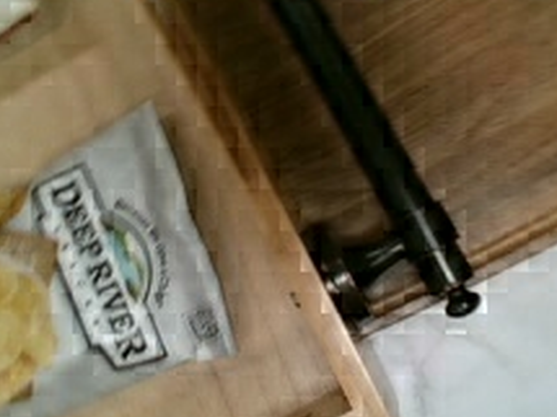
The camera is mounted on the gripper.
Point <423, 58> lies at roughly 414 millimeters from the camera.
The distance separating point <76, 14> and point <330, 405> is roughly 237 millimeters.
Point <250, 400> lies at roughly 401 millimeters from the camera.
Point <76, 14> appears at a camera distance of 423 millimeters.
